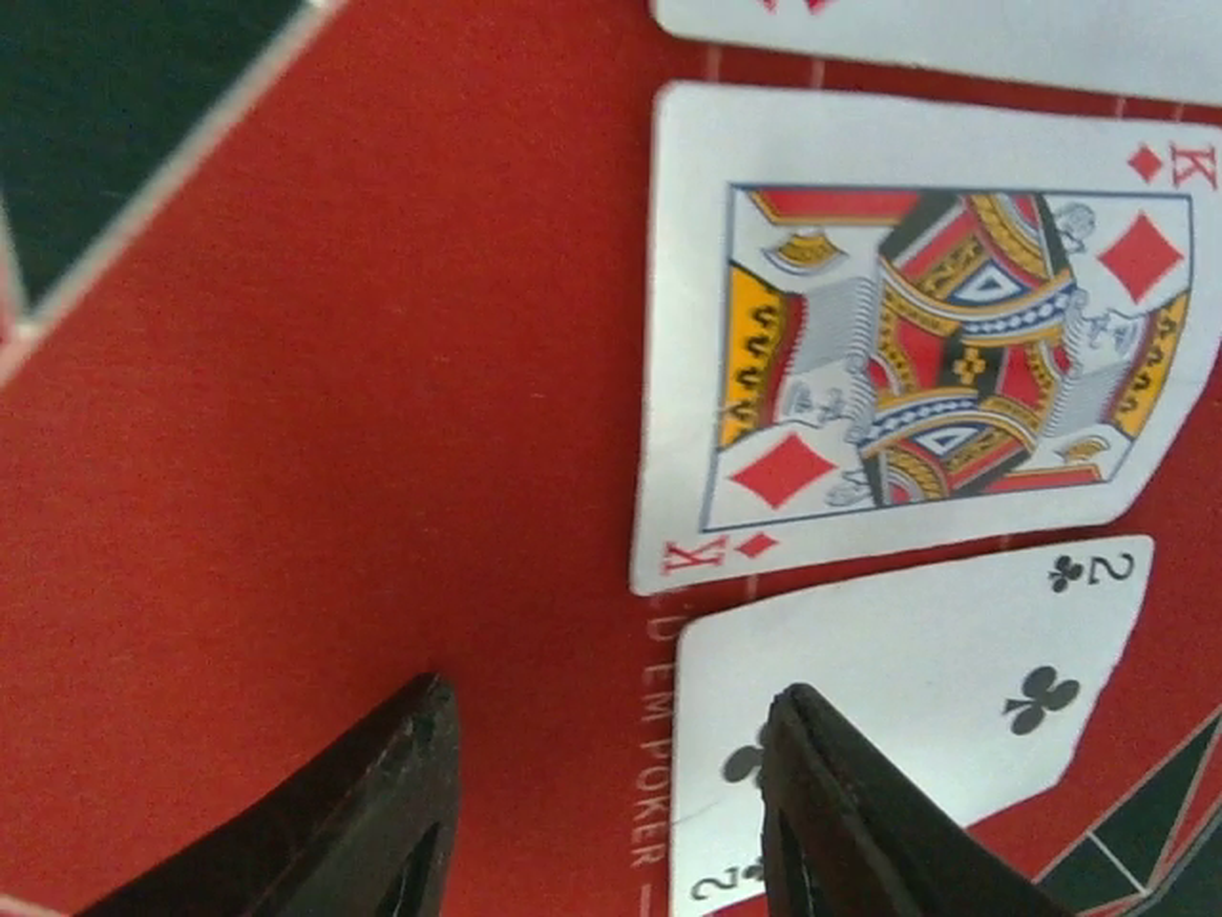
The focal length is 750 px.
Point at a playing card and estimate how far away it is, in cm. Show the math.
Pixel: (936, 319)
Opposite edges: (921, 545), (946, 105)
Span in pixels = √((946 − 921)² + (545 − 105)²) = 441 px
True span ≈ 6.0 cm
Distance from the camera = focal length × true span ÷ span in pixels = 750 × 6.0 ÷ 441 = 10.2 cm
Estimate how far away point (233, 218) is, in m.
0.069
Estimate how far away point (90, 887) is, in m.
0.092
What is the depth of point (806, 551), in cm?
10.5
